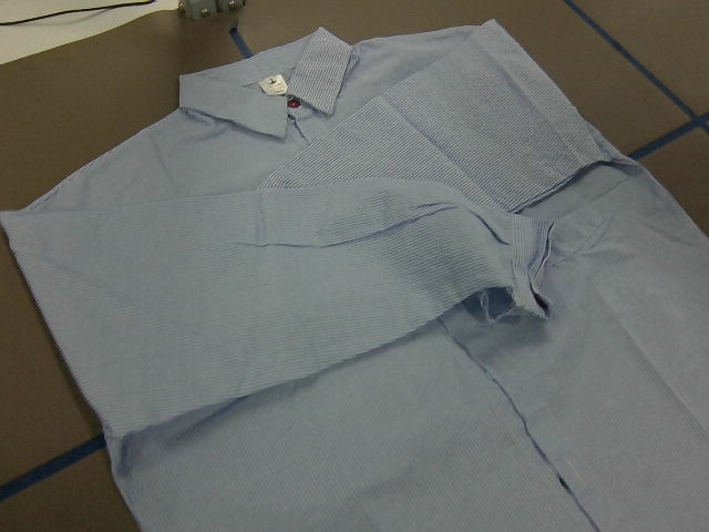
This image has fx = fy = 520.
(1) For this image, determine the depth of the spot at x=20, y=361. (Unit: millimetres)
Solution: 387 millimetres
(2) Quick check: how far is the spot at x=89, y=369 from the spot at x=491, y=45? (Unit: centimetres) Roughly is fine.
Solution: 53 centimetres
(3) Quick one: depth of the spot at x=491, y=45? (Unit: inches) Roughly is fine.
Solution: 23 inches
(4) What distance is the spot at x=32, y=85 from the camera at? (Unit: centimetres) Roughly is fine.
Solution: 51 centimetres
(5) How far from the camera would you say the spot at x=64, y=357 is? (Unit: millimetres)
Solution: 390 millimetres
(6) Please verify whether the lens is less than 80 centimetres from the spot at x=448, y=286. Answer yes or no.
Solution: yes
